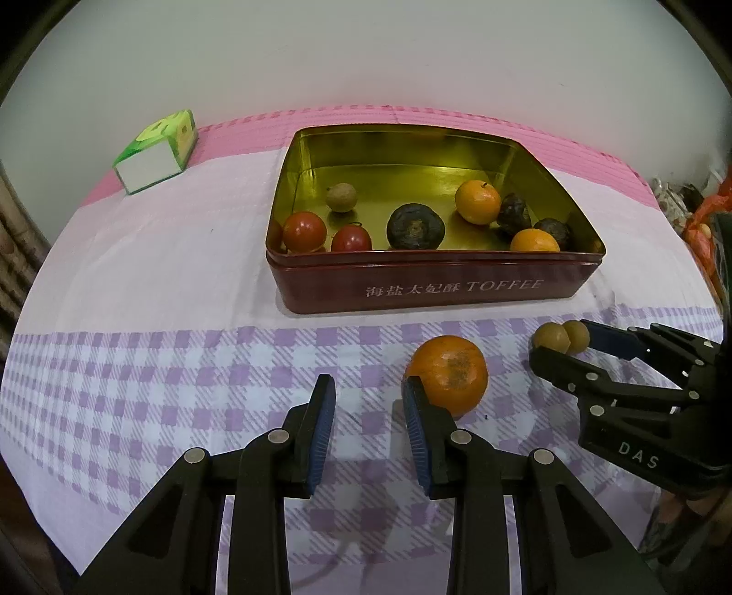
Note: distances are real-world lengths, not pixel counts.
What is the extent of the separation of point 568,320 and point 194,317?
0.851ft

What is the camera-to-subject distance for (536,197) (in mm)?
227

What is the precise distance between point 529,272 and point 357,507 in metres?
0.166

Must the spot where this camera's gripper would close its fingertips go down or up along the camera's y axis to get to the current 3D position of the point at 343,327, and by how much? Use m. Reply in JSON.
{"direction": "up", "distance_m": 0.024}

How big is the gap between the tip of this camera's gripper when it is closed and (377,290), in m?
0.053

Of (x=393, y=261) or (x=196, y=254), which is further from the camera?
(x=196, y=254)

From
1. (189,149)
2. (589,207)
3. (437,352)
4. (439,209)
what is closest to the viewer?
(437,352)

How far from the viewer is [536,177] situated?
21.7 centimetres

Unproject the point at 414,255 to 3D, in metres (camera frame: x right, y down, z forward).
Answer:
(0.023, -0.027, 0.137)

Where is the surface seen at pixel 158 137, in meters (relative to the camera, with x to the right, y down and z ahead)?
(-0.261, -0.216, 0.226)

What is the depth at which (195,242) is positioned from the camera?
20.7 cm

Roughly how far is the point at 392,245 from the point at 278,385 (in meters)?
0.117

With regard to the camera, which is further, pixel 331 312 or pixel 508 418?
pixel 331 312

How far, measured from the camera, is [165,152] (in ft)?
0.797

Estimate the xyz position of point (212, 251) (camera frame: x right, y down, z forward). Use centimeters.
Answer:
(-12.6, -4.8, 20.1)

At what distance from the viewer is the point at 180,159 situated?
0.880ft

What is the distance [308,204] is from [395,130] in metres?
0.114

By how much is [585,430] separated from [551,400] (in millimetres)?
66

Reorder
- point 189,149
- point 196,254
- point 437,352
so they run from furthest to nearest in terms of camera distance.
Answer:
point 189,149
point 196,254
point 437,352

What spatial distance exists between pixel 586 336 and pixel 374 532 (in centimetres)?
17.6

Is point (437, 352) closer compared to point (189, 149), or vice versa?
point (437, 352)

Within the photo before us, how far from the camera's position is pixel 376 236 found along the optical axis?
0.691 feet

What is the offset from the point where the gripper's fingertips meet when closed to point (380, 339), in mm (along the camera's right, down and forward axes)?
(8, -17, 34)

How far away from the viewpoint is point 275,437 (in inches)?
3.01

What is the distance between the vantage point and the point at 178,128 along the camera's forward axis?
0.251 metres

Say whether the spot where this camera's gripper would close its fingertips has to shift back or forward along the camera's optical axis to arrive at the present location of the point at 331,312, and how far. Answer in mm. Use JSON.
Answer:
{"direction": "forward", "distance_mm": 42}

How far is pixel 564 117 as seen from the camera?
0.357 metres
